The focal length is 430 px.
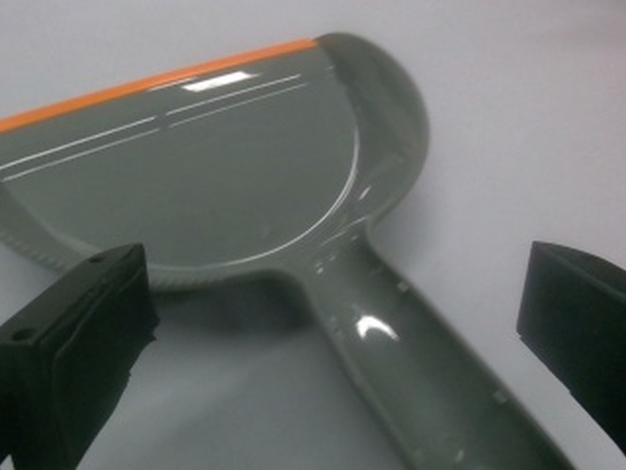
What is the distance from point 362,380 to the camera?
0.438 feet

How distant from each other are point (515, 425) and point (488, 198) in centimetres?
10.0

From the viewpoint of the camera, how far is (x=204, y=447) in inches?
4.73

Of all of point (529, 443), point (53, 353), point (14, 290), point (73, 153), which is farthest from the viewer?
point (73, 153)

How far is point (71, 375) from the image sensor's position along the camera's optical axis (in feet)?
0.20

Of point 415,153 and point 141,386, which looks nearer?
point 141,386

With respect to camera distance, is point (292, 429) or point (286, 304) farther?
point (286, 304)

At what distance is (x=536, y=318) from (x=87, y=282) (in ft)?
0.29

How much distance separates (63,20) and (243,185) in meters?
0.18

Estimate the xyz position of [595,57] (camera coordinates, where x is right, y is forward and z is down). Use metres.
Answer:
(0.171, 0.263, -0.107)

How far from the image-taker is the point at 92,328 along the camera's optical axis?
0.07 m

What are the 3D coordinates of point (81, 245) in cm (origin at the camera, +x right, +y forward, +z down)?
(-8.6, 15.3, 0.4)

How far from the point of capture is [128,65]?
22.8cm

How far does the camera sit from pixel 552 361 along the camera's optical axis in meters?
0.09

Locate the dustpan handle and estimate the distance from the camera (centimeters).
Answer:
[407,361], 13.0 centimeters

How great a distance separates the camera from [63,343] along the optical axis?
0.06m

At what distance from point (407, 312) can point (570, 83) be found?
0.18 metres

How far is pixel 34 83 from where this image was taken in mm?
214
